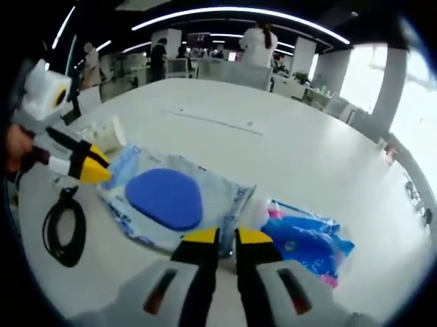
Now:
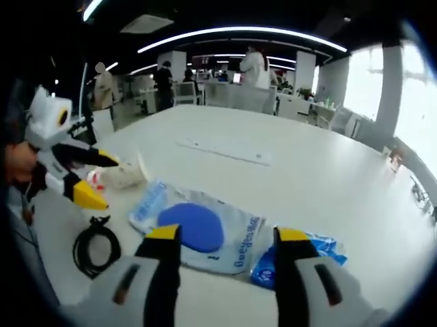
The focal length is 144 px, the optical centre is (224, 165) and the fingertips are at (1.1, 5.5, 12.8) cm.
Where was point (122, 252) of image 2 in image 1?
[87, 227]
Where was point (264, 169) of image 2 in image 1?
[255, 138]
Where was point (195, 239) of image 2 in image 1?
[167, 213]
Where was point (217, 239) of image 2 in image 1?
[194, 213]
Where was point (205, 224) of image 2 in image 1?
[181, 194]
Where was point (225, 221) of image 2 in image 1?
[205, 190]
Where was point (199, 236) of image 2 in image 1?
[172, 209]
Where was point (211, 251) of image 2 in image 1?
[185, 228]
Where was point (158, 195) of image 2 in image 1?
[129, 159]
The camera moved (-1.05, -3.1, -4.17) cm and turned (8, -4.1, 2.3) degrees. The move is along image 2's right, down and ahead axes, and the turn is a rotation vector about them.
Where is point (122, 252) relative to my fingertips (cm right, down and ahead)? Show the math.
In image 1: (87, 227)
Lens distortion: too large to triangulate
Depth ≈ 15.2 cm
Right of the camera ≈ -16.2 cm
Down from the camera ≈ 13.9 cm
From the fingertips = (right, down, depth) − fingertips = (-16.2, 13.9, 15.2) − (1.1, 5.5, 12.8) = (-17.3, 8.4, 2.4) cm
If I closed now, would that point be between the fingertips? no
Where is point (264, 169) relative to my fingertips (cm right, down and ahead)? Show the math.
In image 1: (255, 138)
Lens distortion: too large to triangulate
Depth ≈ 35.3 cm
Right of the camera ≈ 10.1 cm
Down from the camera ≈ 1.2 cm
From the fingertips = (right, down, depth) − fingertips = (10.1, 1.2, 35.3) − (1.1, 5.5, 12.8) = (9.0, -4.3, 22.5) cm
If I closed now, would that point be between the fingertips? no
